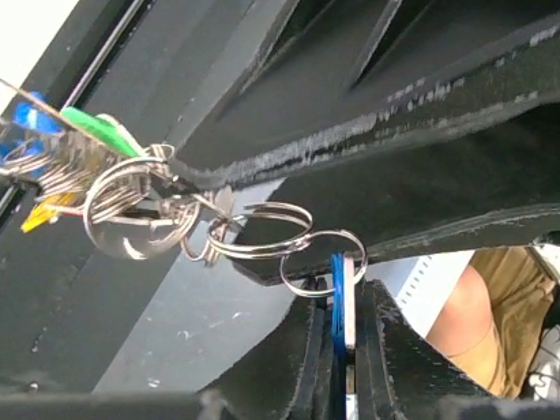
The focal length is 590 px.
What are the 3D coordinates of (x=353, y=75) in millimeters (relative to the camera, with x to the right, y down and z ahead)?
(15, -27, 120)

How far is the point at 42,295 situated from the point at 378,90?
35.9 centimetres

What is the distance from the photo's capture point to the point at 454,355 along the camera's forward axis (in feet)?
3.029

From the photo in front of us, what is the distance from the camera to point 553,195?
137 mm

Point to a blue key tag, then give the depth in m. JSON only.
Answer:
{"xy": [338, 292], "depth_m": 0.121}

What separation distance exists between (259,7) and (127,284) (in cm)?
22.8

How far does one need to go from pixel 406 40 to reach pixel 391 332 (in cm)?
6.1

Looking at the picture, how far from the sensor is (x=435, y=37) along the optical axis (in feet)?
0.391

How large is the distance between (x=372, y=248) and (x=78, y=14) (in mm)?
292

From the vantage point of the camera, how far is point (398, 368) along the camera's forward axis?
0.272 feet

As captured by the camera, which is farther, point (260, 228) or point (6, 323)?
point (6, 323)

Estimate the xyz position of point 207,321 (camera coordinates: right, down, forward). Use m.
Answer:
(-0.061, 0.096, 0.525)

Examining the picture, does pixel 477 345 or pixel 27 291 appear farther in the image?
pixel 477 345

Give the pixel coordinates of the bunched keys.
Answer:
(32, 142)

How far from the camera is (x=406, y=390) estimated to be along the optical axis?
7.4cm

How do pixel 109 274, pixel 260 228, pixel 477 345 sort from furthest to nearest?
pixel 477 345, pixel 109 274, pixel 260 228

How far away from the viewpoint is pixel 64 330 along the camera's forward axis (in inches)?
17.27

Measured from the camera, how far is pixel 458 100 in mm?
106

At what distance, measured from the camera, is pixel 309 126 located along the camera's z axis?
11.7 cm
